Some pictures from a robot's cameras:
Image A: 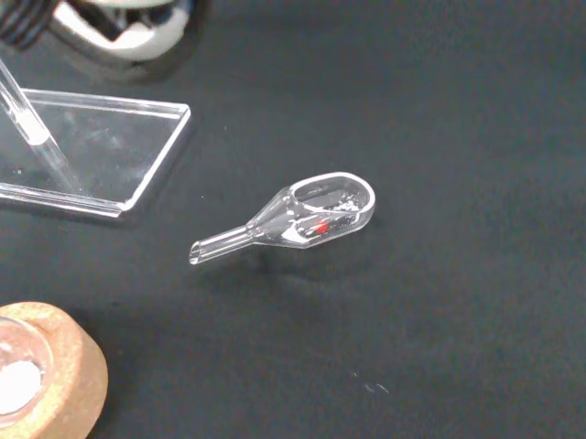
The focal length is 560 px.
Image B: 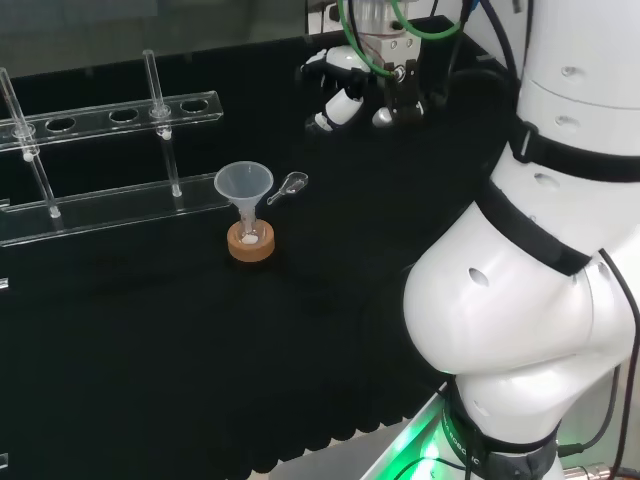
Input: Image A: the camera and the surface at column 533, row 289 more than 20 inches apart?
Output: no
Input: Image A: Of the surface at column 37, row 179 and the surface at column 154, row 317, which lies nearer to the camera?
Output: the surface at column 154, row 317
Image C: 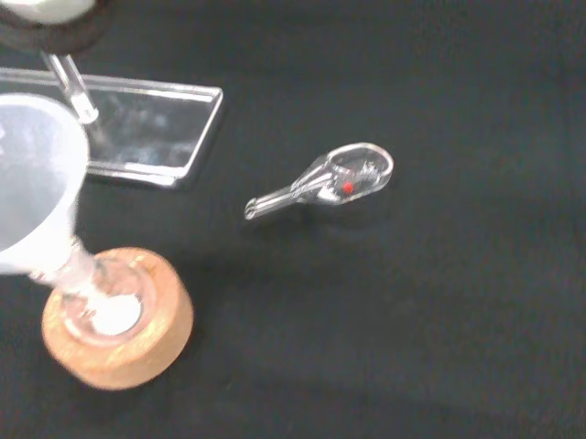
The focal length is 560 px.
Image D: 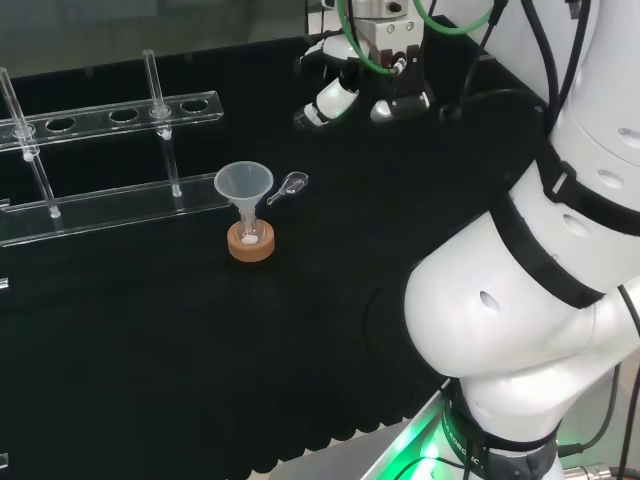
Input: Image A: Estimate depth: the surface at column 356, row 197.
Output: 12.3 inches
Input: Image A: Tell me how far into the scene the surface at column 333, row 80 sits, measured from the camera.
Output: 15.7 inches
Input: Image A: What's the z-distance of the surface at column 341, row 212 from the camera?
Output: 12.1 inches
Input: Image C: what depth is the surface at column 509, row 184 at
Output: 15.0 inches
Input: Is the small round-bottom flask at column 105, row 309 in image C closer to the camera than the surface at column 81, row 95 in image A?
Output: yes
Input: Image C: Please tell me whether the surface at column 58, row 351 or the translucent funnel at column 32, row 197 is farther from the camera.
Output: the surface at column 58, row 351
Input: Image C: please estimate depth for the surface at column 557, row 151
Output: 15.5 inches
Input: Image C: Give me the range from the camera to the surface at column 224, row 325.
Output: 13.3 inches
